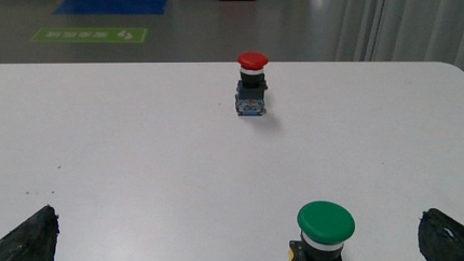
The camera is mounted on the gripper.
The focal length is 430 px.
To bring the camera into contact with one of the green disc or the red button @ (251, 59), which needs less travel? the green disc
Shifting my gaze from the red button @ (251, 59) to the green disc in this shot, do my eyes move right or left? right
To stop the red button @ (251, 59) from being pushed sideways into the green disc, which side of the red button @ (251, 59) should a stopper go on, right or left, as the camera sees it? right
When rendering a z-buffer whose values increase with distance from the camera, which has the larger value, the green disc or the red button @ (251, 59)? the red button
